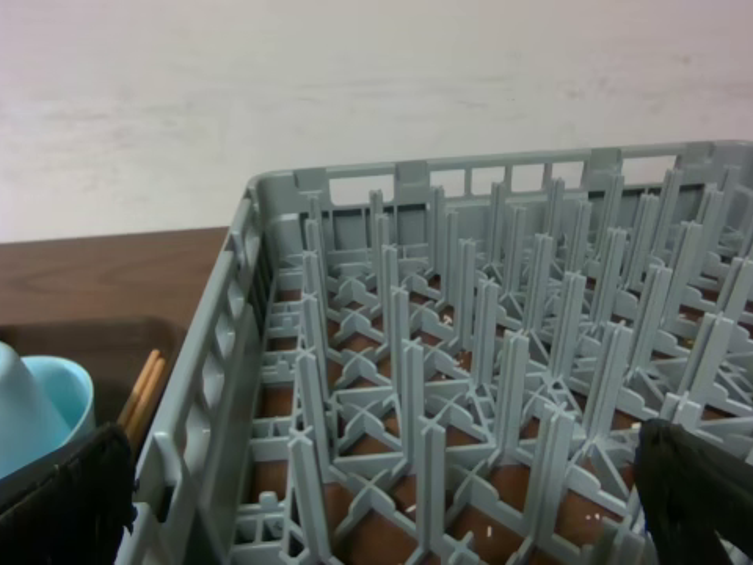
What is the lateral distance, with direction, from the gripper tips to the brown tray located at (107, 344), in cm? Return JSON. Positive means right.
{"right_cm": -21.9}
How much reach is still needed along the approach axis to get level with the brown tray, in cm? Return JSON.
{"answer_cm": 28.2}
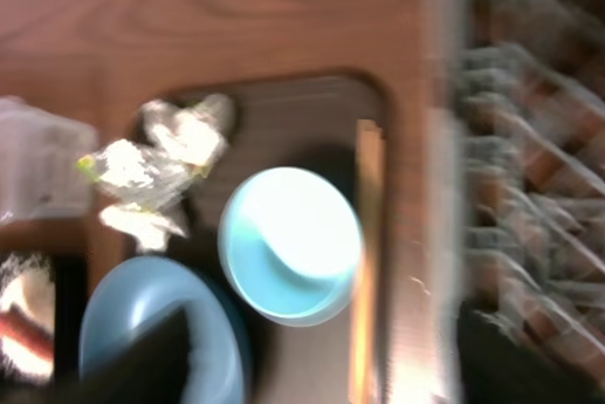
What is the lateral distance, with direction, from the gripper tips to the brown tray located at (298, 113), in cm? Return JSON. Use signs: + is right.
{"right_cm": -1.7}
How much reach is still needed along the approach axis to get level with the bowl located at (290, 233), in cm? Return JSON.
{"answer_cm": 22.5}
